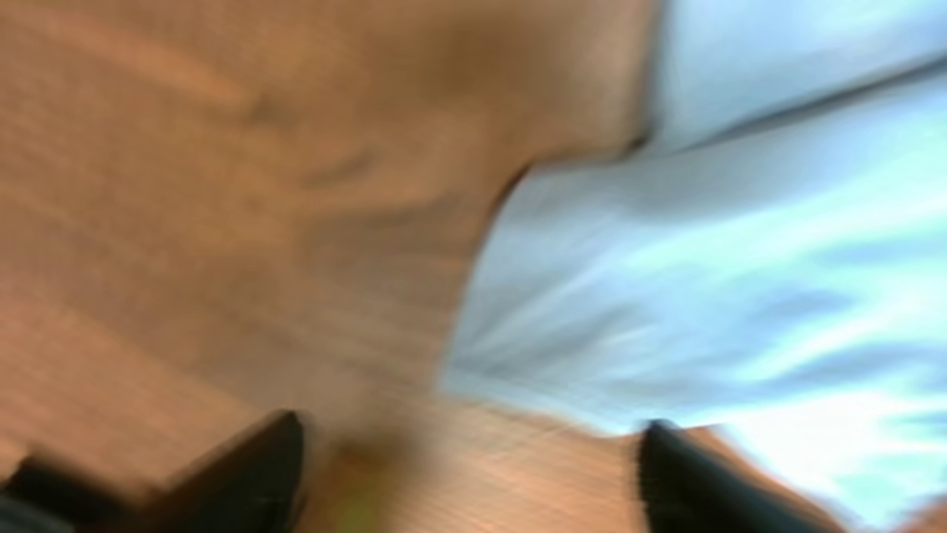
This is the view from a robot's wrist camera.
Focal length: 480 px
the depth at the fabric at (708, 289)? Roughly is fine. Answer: 16 centimetres.
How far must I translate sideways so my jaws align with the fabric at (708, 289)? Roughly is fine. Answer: Right: 8 centimetres.
